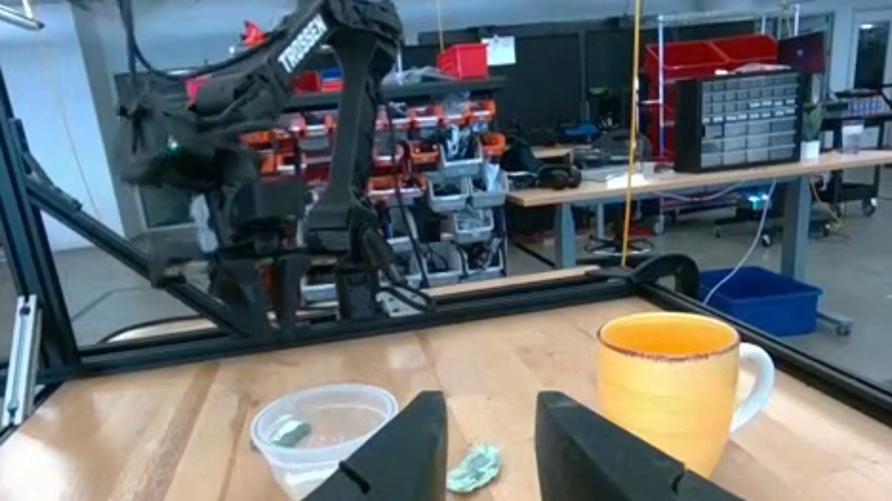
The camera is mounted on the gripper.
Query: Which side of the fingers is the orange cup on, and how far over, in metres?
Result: right by 0.131
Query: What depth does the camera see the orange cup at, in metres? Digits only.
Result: 0.368
